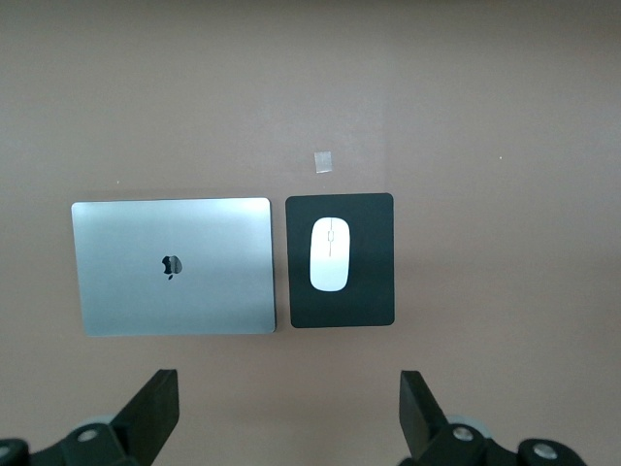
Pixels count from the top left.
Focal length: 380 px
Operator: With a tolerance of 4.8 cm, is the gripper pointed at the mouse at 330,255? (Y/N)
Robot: Y
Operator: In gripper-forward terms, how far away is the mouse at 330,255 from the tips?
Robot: 0.417 m
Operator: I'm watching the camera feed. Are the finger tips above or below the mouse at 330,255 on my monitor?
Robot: below
